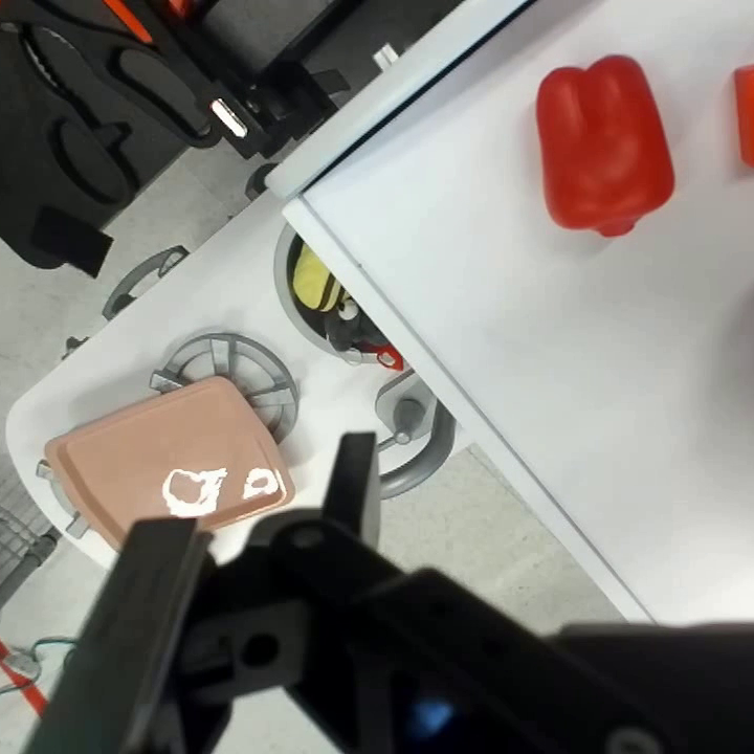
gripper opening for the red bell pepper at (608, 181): 0.036 m
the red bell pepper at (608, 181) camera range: 0.224 m
